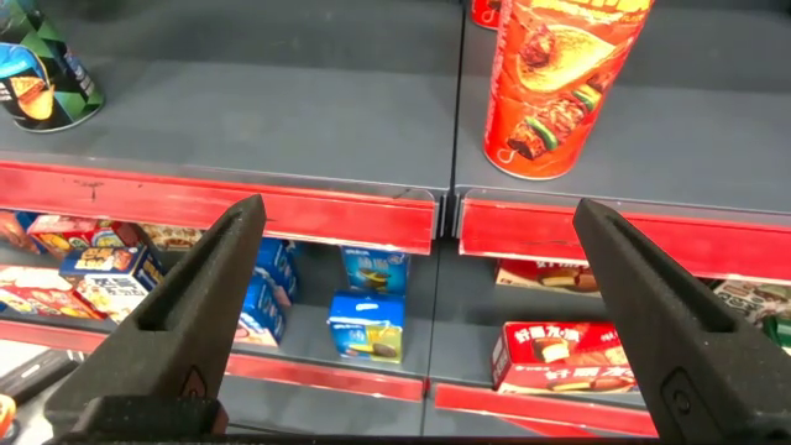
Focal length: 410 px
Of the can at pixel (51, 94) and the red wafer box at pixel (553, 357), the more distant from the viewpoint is the red wafer box.
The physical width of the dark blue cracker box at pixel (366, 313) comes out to 9.1 cm.
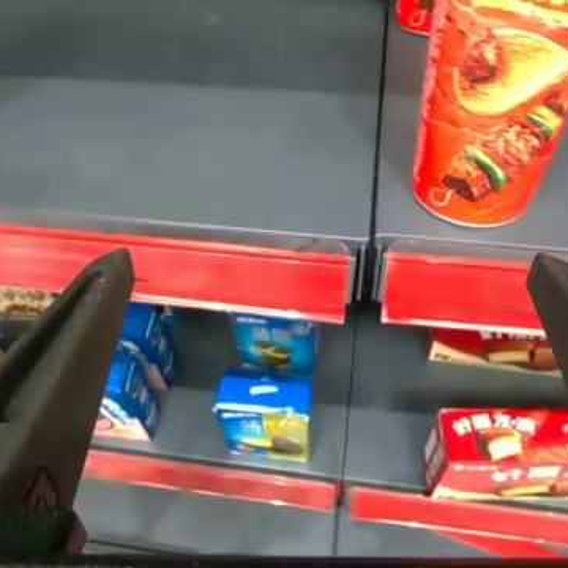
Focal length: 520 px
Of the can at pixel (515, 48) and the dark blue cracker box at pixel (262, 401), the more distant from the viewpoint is the dark blue cracker box.
